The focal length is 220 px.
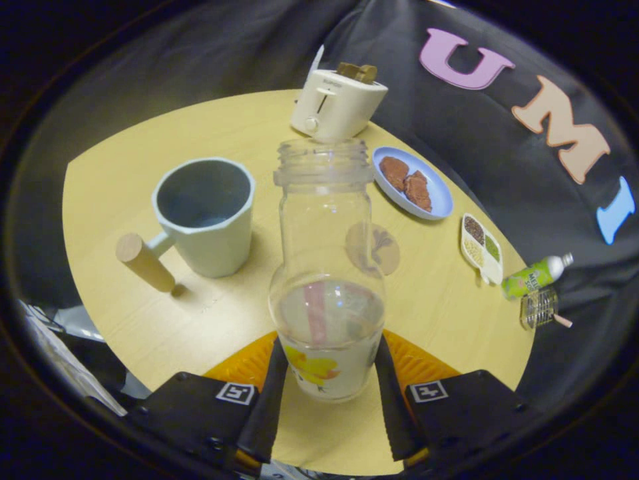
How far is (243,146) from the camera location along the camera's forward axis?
0.36 metres

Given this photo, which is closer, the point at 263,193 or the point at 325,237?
the point at 325,237

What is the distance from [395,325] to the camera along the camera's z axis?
0.25 meters

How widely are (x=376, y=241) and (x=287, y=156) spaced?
0.25 m

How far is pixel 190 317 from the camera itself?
0.19m

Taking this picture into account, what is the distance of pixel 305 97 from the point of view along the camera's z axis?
330 mm

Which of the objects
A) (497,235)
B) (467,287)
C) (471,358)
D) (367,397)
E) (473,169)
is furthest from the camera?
(473,169)

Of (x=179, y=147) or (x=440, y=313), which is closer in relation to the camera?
(x=440, y=313)

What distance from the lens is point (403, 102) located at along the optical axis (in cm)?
58.4

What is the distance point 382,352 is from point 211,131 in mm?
498

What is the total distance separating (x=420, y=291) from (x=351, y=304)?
246 millimetres

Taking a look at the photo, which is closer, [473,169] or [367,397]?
[367,397]

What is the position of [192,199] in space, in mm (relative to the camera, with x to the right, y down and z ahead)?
(-132, -50, 195)

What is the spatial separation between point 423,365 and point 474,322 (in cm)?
30.8

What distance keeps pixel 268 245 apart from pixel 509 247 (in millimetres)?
627

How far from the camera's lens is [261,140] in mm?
374

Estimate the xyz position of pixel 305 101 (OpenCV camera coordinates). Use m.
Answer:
(-0.031, -0.304, 0.335)

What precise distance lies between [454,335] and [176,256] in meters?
0.41

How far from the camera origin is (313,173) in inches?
3.07

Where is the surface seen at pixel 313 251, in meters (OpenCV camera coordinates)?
(-0.002, 0.005, 0.089)

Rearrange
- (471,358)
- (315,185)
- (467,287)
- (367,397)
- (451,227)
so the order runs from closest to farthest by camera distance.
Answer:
(315,185), (367,397), (471,358), (467,287), (451,227)

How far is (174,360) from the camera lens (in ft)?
0.52

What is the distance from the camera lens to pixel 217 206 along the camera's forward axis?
228 millimetres
